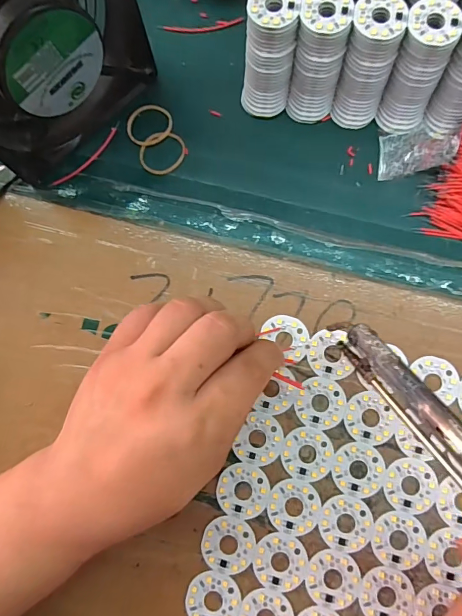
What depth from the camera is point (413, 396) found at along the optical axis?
180mm

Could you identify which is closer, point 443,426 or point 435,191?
point 443,426

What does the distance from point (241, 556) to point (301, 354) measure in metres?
0.121

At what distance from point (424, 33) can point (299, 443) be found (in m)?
0.246

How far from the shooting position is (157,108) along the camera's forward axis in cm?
28.3

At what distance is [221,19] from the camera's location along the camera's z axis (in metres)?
0.294

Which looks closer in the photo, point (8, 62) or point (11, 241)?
point (8, 62)

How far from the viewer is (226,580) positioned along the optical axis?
0.231 m

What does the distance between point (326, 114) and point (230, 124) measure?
0.066m

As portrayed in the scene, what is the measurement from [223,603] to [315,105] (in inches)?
12.30

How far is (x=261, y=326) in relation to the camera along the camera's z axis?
0.255m

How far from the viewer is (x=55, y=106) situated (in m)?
0.245

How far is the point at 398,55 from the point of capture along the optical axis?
0.244m

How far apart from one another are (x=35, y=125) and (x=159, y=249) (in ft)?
0.354

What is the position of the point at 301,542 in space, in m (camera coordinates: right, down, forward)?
(0.041, 0.135, 0.233)

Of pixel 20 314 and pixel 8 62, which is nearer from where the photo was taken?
pixel 8 62

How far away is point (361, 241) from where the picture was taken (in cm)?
26.6

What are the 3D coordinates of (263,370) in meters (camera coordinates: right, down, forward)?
(0.016, 0.031, 0.197)

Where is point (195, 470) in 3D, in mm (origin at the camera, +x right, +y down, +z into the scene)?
(-15, 71, 178)

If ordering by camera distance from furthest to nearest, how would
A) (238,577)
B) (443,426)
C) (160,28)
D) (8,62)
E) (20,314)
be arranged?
(160,28) > (20,314) > (238,577) > (8,62) > (443,426)

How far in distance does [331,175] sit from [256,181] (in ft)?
0.165

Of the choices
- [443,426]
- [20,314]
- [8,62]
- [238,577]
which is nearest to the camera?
[443,426]

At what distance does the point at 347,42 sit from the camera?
0.243 metres
